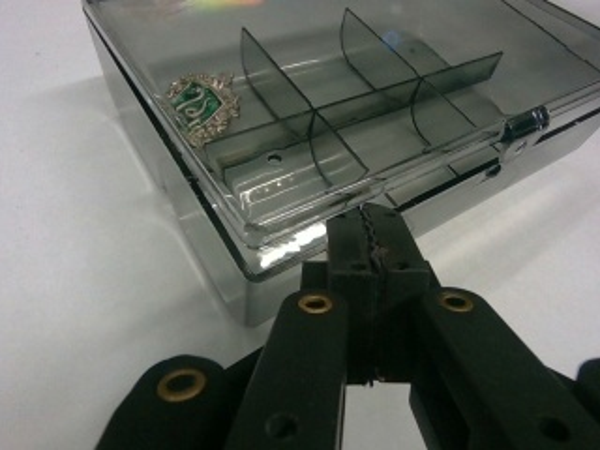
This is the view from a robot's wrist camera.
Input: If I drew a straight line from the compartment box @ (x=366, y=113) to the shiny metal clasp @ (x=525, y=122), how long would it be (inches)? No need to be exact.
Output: 3 in
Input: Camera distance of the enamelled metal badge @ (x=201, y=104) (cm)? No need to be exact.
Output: 17 cm
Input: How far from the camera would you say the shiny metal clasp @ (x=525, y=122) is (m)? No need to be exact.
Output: 0.14 m
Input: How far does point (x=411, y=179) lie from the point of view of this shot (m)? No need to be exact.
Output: 0.10 m
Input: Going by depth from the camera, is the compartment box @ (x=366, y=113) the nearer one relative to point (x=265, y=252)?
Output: no
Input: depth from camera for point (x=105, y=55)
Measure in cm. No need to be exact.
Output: 14 cm
